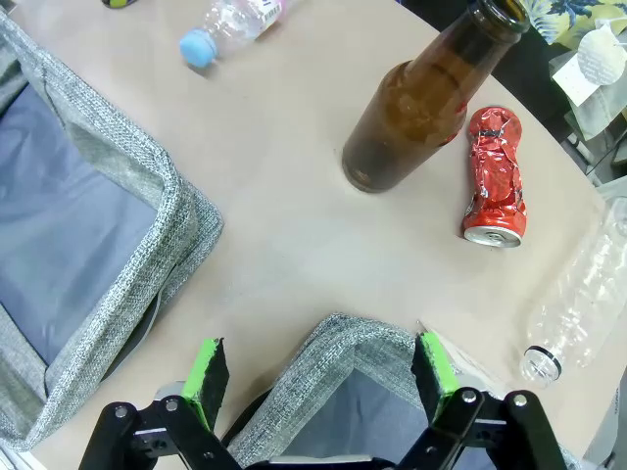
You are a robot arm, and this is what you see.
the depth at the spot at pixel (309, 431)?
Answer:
24.4 cm
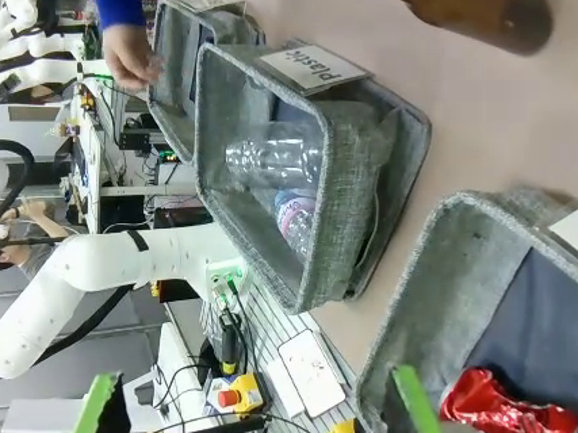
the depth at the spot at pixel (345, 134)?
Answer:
38.6 cm
